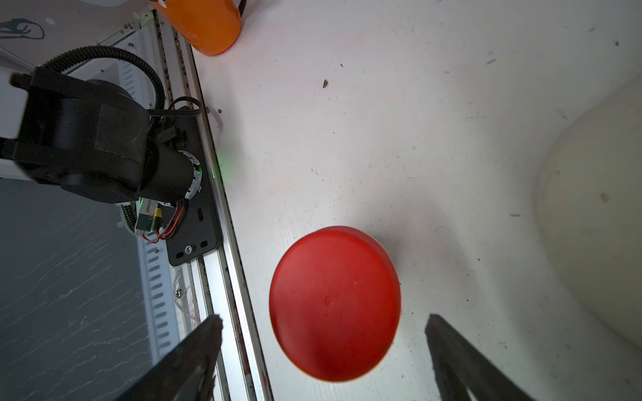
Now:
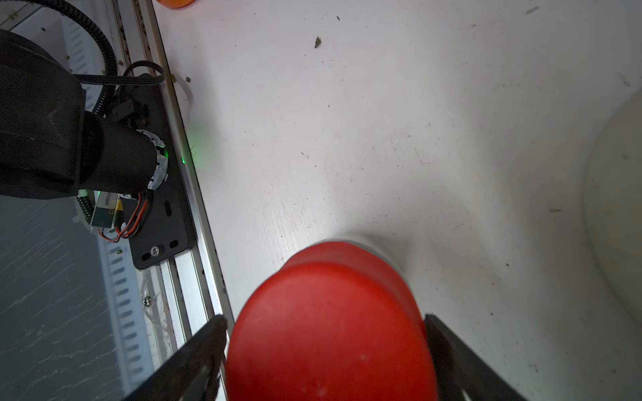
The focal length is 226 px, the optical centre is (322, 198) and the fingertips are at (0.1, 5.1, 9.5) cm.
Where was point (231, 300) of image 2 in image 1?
[251, 292]
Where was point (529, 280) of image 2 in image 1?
[496, 272]
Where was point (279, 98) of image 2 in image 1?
[294, 126]
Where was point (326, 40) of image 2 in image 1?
[332, 82]
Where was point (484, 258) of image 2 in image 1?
[460, 254]
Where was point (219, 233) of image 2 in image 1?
[242, 236]
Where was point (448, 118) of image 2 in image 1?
[428, 143]
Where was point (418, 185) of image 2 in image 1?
[405, 195]
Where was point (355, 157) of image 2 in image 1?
[355, 173]
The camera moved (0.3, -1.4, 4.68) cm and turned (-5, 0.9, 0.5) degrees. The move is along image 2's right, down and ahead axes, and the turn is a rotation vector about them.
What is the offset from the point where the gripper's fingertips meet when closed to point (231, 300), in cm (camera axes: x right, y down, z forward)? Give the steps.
In image 1: (251, 292)
Lens distortion: small
Without the rotation = (251, 292) rotated by (5, -0.9, -0.5) degrees = (250, 271)
Disparity in y = 271 - 300 = -29 px
Pixels from centre = 271 - 198 = 73 px
Depth = (focal length * move down - pixels from centre * move ahead) / disparity = (226 * (-1.4) - 73 * 4.68) / (-29) = (-316.4 - 341.64) / (-29) = -658.04 / (-29) = 22.7 cm
Right of the camera ≈ -9.1 cm
Down from the camera ≈ 9.7 cm
From the fingertips = (right, down, depth) - fingertips = (-9.1, 9.7, 22.7) - (0.1, 5.1, 9.5) = (-9.2, 4.6, 13.2) cm
Would closing now pinch that exact spot? no
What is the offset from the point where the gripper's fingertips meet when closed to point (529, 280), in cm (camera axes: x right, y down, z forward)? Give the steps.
In image 1: (496, 272)
Lens distortion: small
Without the rotation = (496, 272) rotated by (5, -0.9, -0.5) degrees = (487, 249)
Disparity in x = 487 - 529 = -42 px
Pixels from centre = 487 - 322 = 165 px
Depth = (focal length * move right - pixels from centre * move ahead) / disparity = (226 * 0.3 - 165 * 4.68) / (-42) = (67.8 - 772.2) / (-42) = -704.4 / (-42) = 16.8 cm
Right of the camera ≈ 15.5 cm
Down from the camera ≈ 5.8 cm
From the fingertips = (right, down, depth) - fingertips = (15.5, 5.8, 16.8) - (0.1, 5.1, 9.5) = (15.4, 0.7, 7.3) cm
Would closing now pinch that exact spot? no
